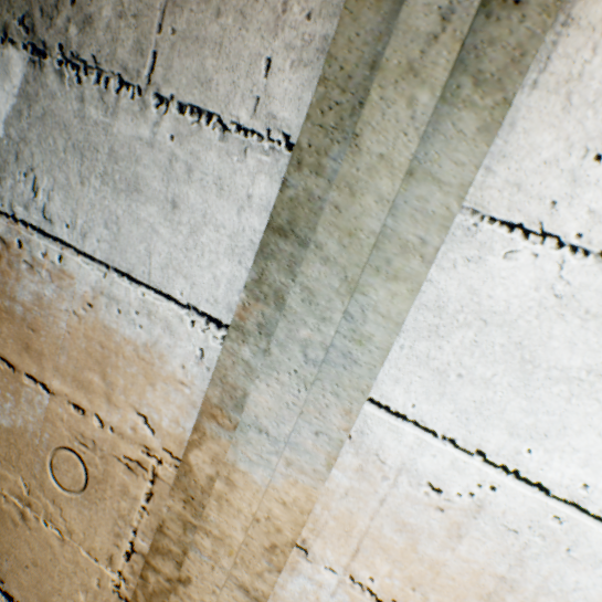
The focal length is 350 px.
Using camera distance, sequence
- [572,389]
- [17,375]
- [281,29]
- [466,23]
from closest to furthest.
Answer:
[466,23] < [572,389] < [281,29] < [17,375]

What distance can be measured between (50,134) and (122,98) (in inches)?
7.4

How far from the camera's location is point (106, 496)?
2.61 feet

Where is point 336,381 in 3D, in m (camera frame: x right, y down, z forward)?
(0.06, 0.13, 0.57)

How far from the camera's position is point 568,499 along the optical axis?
0.52 m

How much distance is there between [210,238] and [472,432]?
546 mm

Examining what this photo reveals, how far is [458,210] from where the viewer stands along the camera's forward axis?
1.60 ft

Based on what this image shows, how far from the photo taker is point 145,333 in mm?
710

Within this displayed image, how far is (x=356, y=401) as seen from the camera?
0.56 meters

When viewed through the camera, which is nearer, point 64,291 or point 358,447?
point 358,447

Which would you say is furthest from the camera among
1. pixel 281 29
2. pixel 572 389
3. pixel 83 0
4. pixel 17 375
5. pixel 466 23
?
pixel 17 375

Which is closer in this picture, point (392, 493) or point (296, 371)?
point (296, 371)

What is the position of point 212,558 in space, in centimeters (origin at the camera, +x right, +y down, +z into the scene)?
(-16, 48, 65)

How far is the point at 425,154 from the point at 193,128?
399 millimetres

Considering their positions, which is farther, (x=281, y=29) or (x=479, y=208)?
(x=281, y=29)

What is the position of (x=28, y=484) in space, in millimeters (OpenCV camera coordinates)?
(-672, 453, 866)

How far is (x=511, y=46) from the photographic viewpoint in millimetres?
443

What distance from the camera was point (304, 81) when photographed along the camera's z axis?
1.85 ft

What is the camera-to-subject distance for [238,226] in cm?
63

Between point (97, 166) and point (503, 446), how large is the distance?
2.87 ft

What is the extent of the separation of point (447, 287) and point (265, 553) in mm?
575

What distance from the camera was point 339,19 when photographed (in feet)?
1.64

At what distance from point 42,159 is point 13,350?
1.44ft
